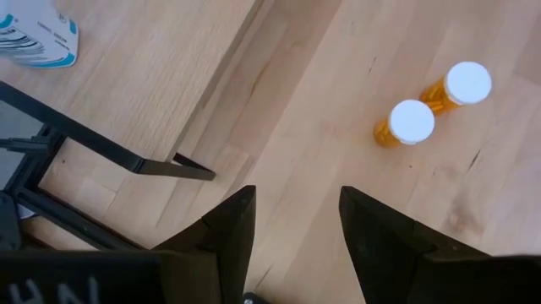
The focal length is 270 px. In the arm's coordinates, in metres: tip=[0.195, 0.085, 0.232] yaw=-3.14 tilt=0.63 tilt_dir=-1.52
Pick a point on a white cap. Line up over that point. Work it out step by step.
White cap: at (412, 115)
Going straight down, the gripper lands at: (288, 224)
Error right in the picture ~ 0.124 m
Error up in the picture ~ 0.102 m
Picture right, in the arm's axes = (cos(yaw), sin(yaw)) = (cos(-3.14), sin(-3.14)) = (-1.000, -0.002)
Picture up, in the arm's axes = (-sin(yaw), cos(yaw)) = (0.002, -1.000)
Move = error right * picture right + error up * picture up = 0.124 * (-1.000, -0.002) + 0.102 * (0.002, -1.000) = (-0.124, -0.102) m
New position = tip + move = (0.195, 0.085) + (-0.124, -0.102) = (0.071, -0.017) m
Distance to move = sqrt((-0.124)**2 + (-0.102)**2) = 0.161 m
Lined up already (within 0.02 m)? 0.161 >= 0.02, so no
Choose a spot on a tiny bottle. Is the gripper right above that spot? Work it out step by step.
Tiny bottle: at (462, 89)
Going straight down, the gripper lands at: (288, 224)
Error right in the picture ~ 0.178 m
Error up in the picture ~ 0.129 m
Picture right, in the arm's axes = (cos(yaw), sin(yaw)) = (cos(-3.14), sin(-3.14)) = (-1.000, -0.002)
Picture up, in the arm's axes = (-sin(yaw), cos(yaw)) = (0.002, -1.000)
Move = error right * picture right + error up * picture up = 0.178 * (-1.000, -0.002) + 0.129 * (0.002, -1.000) = (-0.178, -0.129) m
New position = tip + move = (0.195, 0.085) + (-0.178, -0.129) = (0.017, -0.044) m
Distance to move = sqrt((-0.178)**2 + (-0.129)**2) = 0.220 m
Lined up (within 0.02 m)? 0.220 >= 0.02, so no
